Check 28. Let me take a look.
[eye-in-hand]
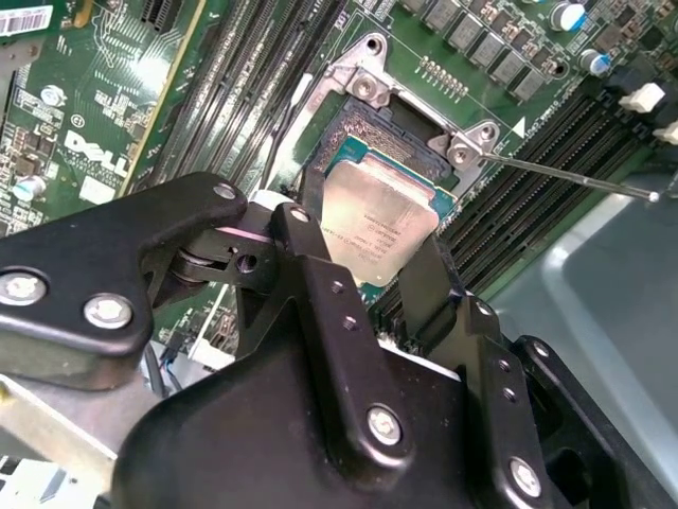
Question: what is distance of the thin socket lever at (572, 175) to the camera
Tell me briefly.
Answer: The depth is 12.4cm.

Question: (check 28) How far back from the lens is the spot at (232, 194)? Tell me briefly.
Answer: Estimated at 10.6cm.

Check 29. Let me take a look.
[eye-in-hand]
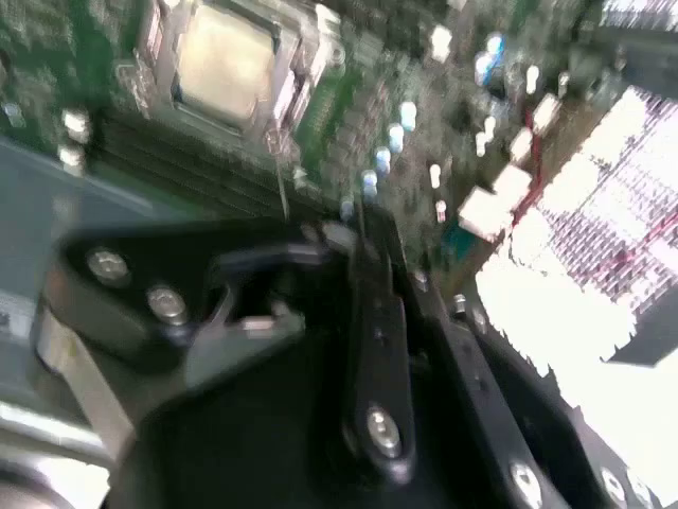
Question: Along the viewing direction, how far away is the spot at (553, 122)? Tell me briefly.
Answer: Roughly 22.2cm from the viewpoint.

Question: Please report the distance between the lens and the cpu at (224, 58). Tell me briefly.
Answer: 21.5cm, roughly.

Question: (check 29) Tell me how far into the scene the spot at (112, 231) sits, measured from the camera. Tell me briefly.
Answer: That's 8.2cm.

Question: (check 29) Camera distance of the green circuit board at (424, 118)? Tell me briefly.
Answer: Around 23.3cm.

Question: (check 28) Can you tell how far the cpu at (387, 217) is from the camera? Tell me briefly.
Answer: 14.6cm, roughly.

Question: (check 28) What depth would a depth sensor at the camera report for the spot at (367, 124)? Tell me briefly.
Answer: Depth: 16.3cm.

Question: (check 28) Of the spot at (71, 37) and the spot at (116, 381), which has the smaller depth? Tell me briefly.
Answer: Should be the spot at (116, 381).

